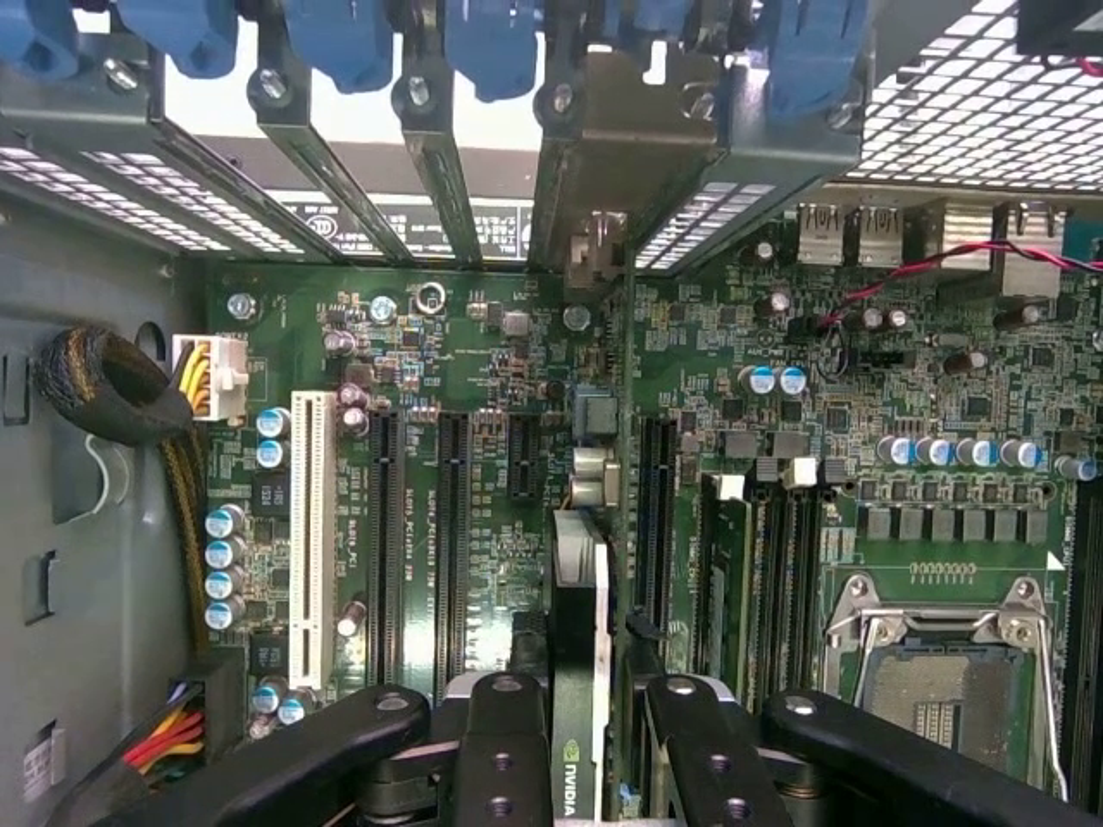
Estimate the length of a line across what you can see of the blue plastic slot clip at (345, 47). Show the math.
Real span ≈ 1.2 cm
Opposite edges: (293, 47), (392, 47)
Span in the image = 392 − 293 = 99 px
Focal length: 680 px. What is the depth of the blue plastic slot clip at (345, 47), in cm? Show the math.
Depth = focal length × real span ÷ span in the image = 680 × 1.2 ÷ 99 = 8.2 cm
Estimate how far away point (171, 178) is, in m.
0.120
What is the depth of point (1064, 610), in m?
0.219
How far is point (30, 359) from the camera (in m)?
0.139
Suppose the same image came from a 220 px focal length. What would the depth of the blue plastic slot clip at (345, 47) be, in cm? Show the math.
Depth = focal length × real span ÷ span in the image = 220 × 1.2 ÷ 99 = 2.7 cm
